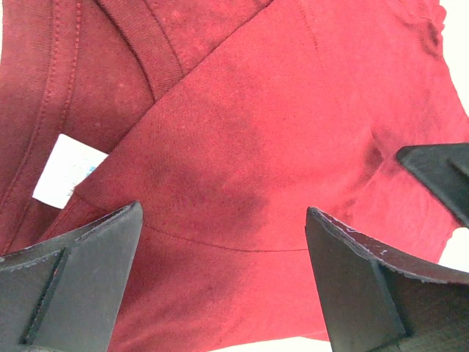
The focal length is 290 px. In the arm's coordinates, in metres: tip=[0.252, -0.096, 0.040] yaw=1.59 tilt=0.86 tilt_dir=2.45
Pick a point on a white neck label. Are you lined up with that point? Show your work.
White neck label: at (66, 170)
Where the gripper would land if lowered vertically: (193, 196)
Gap right in the picture: about -0.065 m
Gap up in the picture: about 0.025 m
Picture right, in the arm's axes = (cos(yaw), sin(yaw)) = (cos(1.59), sin(1.59)) = (-0.019, 1.000)
Picture up, in the arm's axes = (-sin(yaw), cos(yaw)) = (-1.000, -0.019)
Move = gap right * picture right + gap up * picture up = -0.065 * (-0.019, 1.000) + 0.025 * (-1.000, -0.019) = (-0.024, -0.065) m
Goal = tip + move = (0.252, -0.096) + (-0.024, -0.065) = (0.228, -0.161) m
Distance to move = sqrt((-0.024)^2 + (-0.065)^2) = 0.069 m
Lined up (within 0.02 m)? 0.069 >= 0.02, so no
